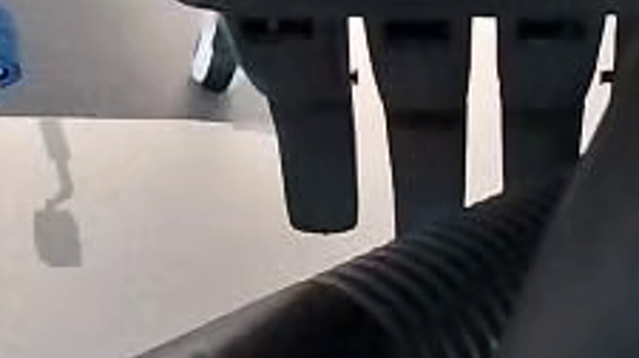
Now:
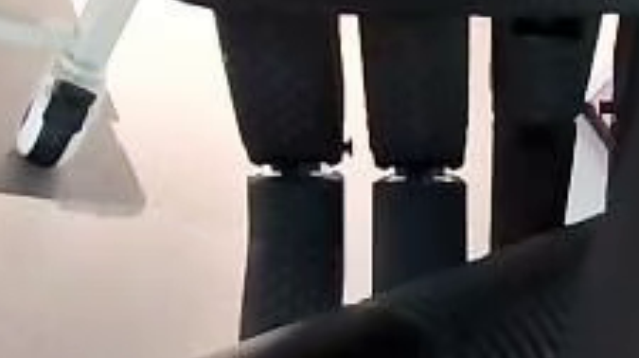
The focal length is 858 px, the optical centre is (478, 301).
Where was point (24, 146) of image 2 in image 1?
[198, 74]
